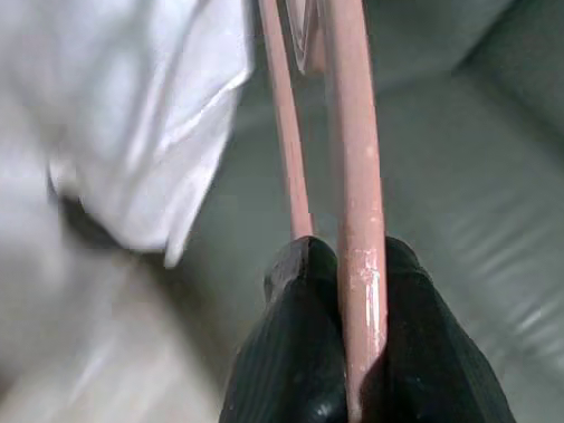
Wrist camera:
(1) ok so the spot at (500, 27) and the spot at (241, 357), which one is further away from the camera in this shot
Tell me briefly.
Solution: That would be the spot at (500, 27).
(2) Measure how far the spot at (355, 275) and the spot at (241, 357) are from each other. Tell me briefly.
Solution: About 2.0 centimeters apart.
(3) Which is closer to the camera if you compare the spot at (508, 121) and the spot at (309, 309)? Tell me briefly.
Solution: Going with the spot at (309, 309).
